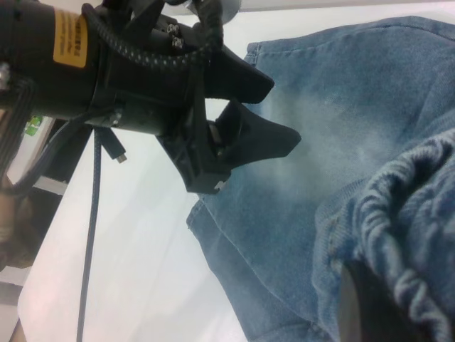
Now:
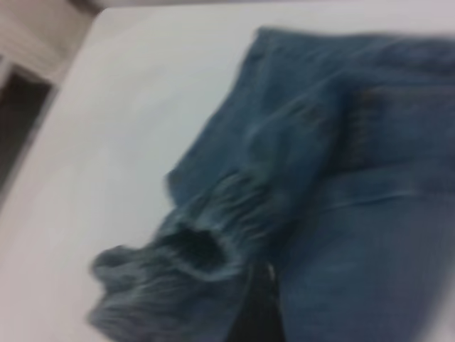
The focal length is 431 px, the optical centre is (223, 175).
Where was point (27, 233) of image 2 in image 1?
[88, 209]
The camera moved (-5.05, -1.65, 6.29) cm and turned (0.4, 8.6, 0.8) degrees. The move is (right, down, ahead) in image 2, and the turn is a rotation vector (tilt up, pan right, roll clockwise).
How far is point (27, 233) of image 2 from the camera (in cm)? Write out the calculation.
In image 1: (88, 209)
Lens distortion: small
Corrected for the turn = (88, 209) rotated by (-0.4, -8.6, -0.8) degrees = (13, 217)
Parallax in y = 217 - 233 = -16 px
Pixels from centre = 217 - 175 = 42 px
Depth = (focal length * move down - pixels from centre * move ahead) / parallax = (431 * (-1.65) - 42 * 6.29) / (-16) = (-711.15 - 264.18) / (-16) = -975.33 / (-16) = 61.0 cm
